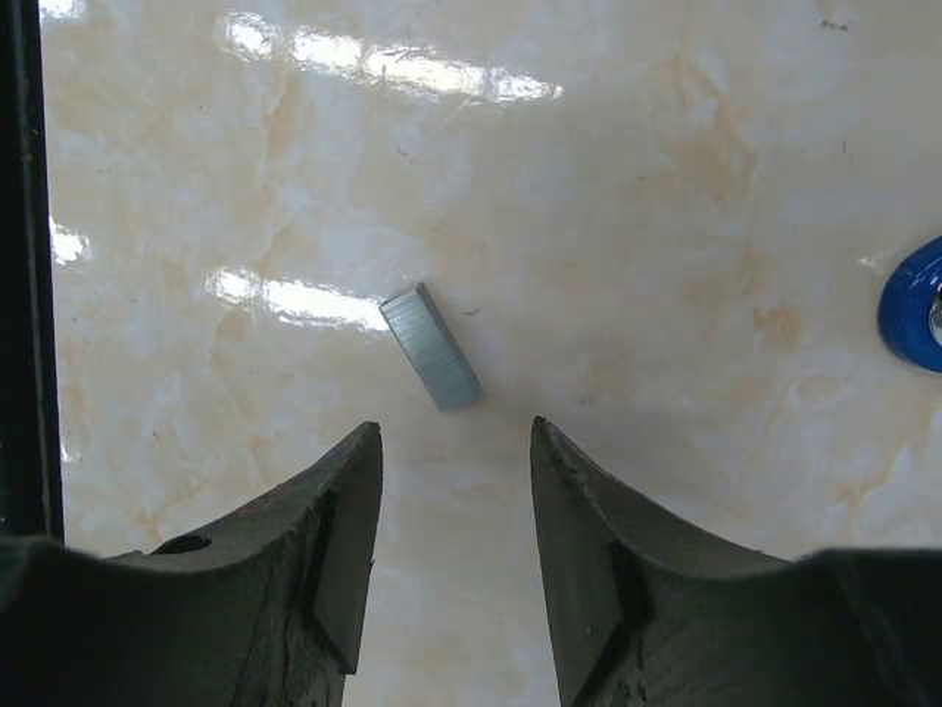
Quick check: fingertips to the short grey staple strip at pixel column 417, row 324, along the approach axis, how far?
~0.032 meters

Please check if the fingers are aligned to the short grey staple strip at pixel column 417, row 324 within 0.03 meters.
yes

